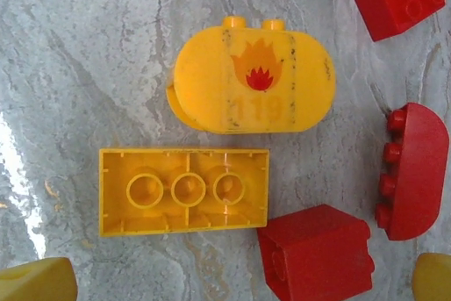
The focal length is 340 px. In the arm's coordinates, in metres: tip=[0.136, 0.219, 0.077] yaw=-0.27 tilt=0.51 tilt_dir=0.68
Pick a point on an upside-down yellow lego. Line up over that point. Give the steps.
Upside-down yellow lego: pixel (184, 190)
Going straight down, the gripper lands at: (211, 231)
Gap right in the picture ≈ -0.009 m
Gap up in the picture ≈ 0.015 m
Picture right, in the arm's axes = (cos(yaw), sin(yaw)) = (cos(-0.27), sin(-0.27)) = (0.964, -0.267)
Picture up, in the arm's axes = (-sin(yaw), cos(yaw)) = (0.267, 0.964)
Move = gap right × picture right + gap up × picture up = -0.009 × (0.964, -0.267) + 0.015 × (0.267, 0.964) = (-0.005, 0.017) m
New position = tip + move = (0.136, 0.219) + (-0.005, 0.017) = (0.131, 0.236) m
Length of the move = √((-0.005)² + 0.017²) = 0.018 m
Lined up to begin with (within 0.02 m)? 0.018 < 0.02, so yes
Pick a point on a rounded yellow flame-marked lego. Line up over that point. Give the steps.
Rounded yellow flame-marked lego: pixel (254, 81)
Going straight down, the gripper lands at: (211, 231)
Gap right in the picture ≈ 0.015 m
Gap up in the picture ≈ 0.056 m
Picture right, in the arm's axes = (cos(yaw), sin(yaw)) = (cos(-0.27), sin(-0.27)) = (0.964, -0.267)
Picture up, in the arm's axes = (-sin(yaw), cos(yaw)) = (0.267, 0.964)
Move = gap right × picture right + gap up × picture up = 0.015 × (0.964, -0.267) + 0.056 × (0.267, 0.964) = (0.029, 0.050) m
New position = tip + move = (0.136, 0.219) + (0.029, 0.050) = (0.165, 0.269) m
Length of the move = √(0.029² + 0.050²) = 0.058 m
Lined up to begin with (within 0.02 m)? 0.058 ≥ 0.02, so no
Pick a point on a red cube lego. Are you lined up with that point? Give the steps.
Red cube lego: pixel (316, 258)
Going straight down, the gripper lands at: (211, 231)
Gap right in the picture ≈ 0.041 m
Gap up in the picture ≈ -0.014 m
Picture right, in the arm's axes = (cos(yaw), sin(yaw)) = (cos(-0.27), sin(-0.27)) = (0.964, -0.267)
Picture up, in the arm's axes = (-sin(yaw), cos(yaw)) = (0.267, 0.964)
Move = gap right × picture right + gap up × picture up = 0.041 × (0.964, -0.267) + (-0.014) × (0.267, 0.964) = (0.036, -0.024) m
New position = tip + move = (0.136, 0.219) + (0.036, -0.024) = (0.172, 0.195) m
Length of the move = √(0.036² + (-0.024)²) = 0.043 m
Lined up (within 0.02 m)? 0.043 ≥ 0.02, so no
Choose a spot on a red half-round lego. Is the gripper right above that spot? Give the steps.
Red half-round lego: pixel (416, 168)
Going straight down, the gripper lands at: (211, 231)
Gap right in the picture ≈ 0.092 m
Gap up in the picture ≈ 0.020 m
Picture right, in the arm's axes = (cos(yaw), sin(yaw)) = (cos(-0.27), sin(-0.27)) = (0.964, -0.267)
Picture up, in the arm's axes = (-sin(yaw), cos(yaw)) = (0.267, 0.964)
Move = gap right × picture right + gap up × picture up = 0.092 × (0.964, -0.267) + 0.020 × (0.267, 0.964) = (0.094, -0.005) m
New position = tip + move = (0.136, 0.219) + (0.094, -0.005) = (0.230, 0.214) m
Length of the move = √(0.094² + (-0.005)²) = 0.094 m
Lined up (within 0.02 m)? 0.094 ≥ 0.02, so no
